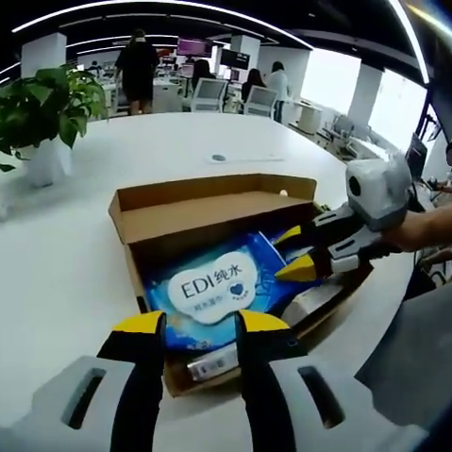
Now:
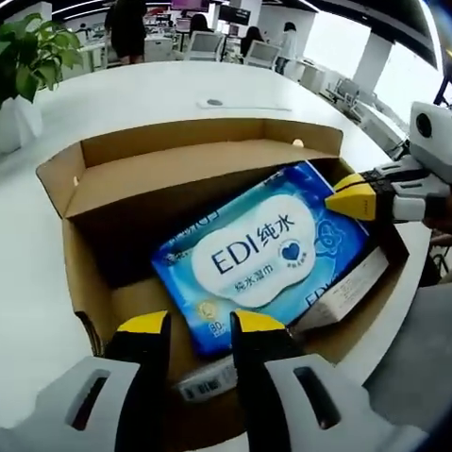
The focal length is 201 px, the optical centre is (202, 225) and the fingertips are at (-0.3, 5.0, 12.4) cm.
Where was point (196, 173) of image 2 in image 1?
[206, 219]
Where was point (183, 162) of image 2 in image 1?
[198, 212]
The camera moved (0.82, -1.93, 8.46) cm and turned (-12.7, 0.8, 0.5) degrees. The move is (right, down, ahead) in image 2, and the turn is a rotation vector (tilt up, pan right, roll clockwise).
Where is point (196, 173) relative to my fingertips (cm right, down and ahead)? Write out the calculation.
In image 1: (206, 219)
Lens distortion: small
With the camera's turn undone = (206, 219) rotated by (12.7, -0.8, -0.5) degrees = (203, 173)
Shift in x = 203 - 196 = 7 px, too small to triangulate
Depth ≈ 15.5 cm
Right of the camera = (x - centre x) × depth / focal length = (196 - 202) × 15.5 / 201 = -0.5 cm
Down from the camera = (y - centre y) × depth / focal length = (173 - 225) × 15.5 / 201 = -4.0 cm
Offset = (right, down, depth) - fingertips = (-0.5, -4.0, 15.5) - (-0.3, 5.0, 12.4) = (-0.2, -9.0, 3.1) cm
Is that point where the fingertips would close? no
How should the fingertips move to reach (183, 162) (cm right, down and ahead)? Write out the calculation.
In image 1: (198, 212)
Lens distortion: small
With the camera's turn undone = (198, 212) rotated by (12.7, -0.8, -0.5) degrees = (195, 166)
Shift in x = 195 - 183 = 12 px
Pixels from centre = 195 - 202 = -7 px
Depth = (focal length × move right - pixels from centre × move ahead) / shift = (201 × 0.82 - (-7) × 8.46) / 12 = (164.82 - (-59.22)) / 12 = 224.04 / 12 = 18.7 cm
Right of the camera ≈ -1.8 cm
Down from the camera ≈ -6.1 cm
Offset = (right, down, depth) - fingertips = (-1.8, -6.1, 18.7) - (-0.3, 5.0, 12.4) = (-1.5, -11.1, 6.3) cm
Is that point where the fingertips would close? no
